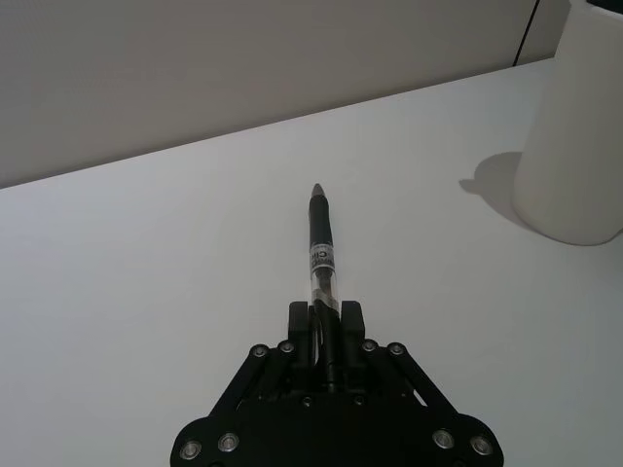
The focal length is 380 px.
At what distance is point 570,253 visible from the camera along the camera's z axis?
209mm

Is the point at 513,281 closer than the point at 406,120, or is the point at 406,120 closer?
the point at 513,281

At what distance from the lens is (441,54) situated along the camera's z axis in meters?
0.359

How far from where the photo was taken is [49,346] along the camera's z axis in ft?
0.547

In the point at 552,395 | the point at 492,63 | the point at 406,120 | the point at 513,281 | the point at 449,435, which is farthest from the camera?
the point at 492,63

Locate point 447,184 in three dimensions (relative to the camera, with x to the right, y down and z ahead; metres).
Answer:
(0.091, -0.034, 0.253)

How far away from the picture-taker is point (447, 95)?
13.61 inches

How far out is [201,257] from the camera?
0.673 feet

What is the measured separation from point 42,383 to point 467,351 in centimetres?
17.9

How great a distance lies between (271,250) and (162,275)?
5.8 cm

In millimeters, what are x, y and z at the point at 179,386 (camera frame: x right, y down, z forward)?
(-53, 62, 155)

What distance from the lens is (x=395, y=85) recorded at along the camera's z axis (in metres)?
0.356

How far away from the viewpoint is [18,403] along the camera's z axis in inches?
5.89

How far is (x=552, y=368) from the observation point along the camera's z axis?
16.1cm

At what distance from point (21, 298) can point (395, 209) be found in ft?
0.671

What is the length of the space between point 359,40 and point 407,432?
0.957 ft

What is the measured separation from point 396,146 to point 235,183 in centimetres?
12.3

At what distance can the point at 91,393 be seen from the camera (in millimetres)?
152

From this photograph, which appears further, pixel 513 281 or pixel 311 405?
pixel 513 281

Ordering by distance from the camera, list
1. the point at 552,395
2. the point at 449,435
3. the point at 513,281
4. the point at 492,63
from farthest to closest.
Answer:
the point at 492,63
the point at 513,281
the point at 552,395
the point at 449,435

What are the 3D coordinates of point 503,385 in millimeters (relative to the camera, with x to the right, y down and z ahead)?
(79, 62, 156)

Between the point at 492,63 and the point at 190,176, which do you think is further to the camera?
the point at 492,63

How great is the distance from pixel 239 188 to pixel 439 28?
0.784ft
